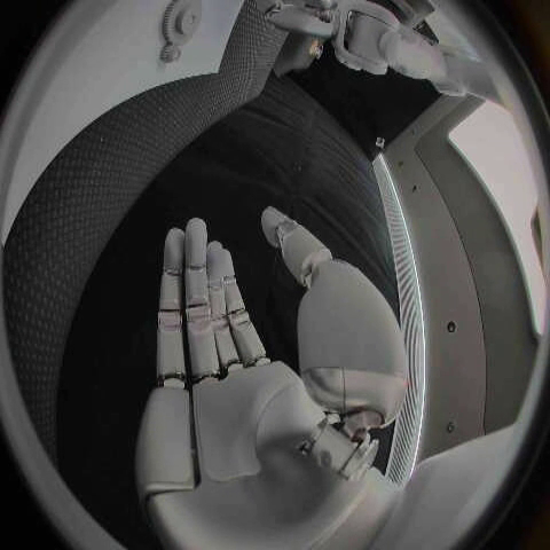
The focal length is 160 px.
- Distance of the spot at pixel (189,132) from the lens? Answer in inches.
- 10.0 in
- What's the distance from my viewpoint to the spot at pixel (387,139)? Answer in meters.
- 1.763 m
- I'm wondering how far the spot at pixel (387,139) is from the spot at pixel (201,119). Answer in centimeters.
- 303.0 cm
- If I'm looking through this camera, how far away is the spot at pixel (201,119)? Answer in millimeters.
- 264 mm
